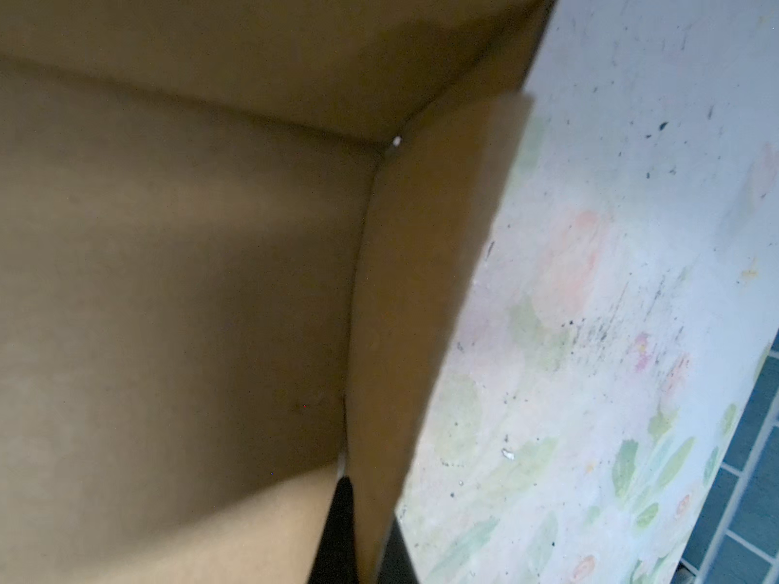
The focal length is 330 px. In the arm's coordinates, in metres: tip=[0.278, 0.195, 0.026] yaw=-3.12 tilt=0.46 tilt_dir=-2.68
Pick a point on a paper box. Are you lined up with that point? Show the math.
Paper box: at (109, 303)
Spot straight below the gripper: (337, 454)
Gap right in the image ≈ -0.053 m
Gap up in the image ≈ 0.055 m
Image right, in the arm's axes = (cos(yaw), sin(yaw)) = (cos(-3.12), sin(-3.12)) = (-1.000, -0.022)
Image up, in the arm's axes = (-sin(yaw), cos(yaw)) = (0.022, -1.000)
Move = gap right · image right + gap up · image up = -0.053 · (-1.000, -0.022) + 0.055 · (0.022, -1.000) = (0.054, -0.054) m
Target = tip + move = (0.278, 0.195) + (0.054, -0.054) = (0.332, 0.141) m
Length of the move = √(0.054² + (-0.054)²) = 0.076 m
Lined up (within 0.02 m)? 0.076 ≥ 0.02, so no
